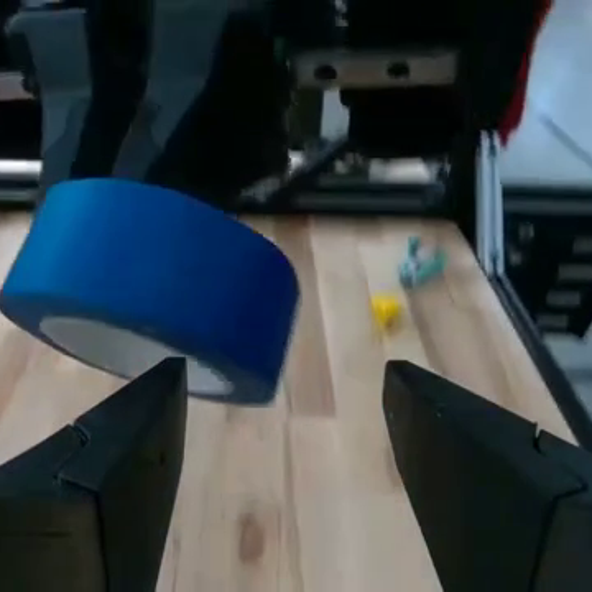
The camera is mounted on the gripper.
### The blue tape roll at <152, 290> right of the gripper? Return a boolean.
False

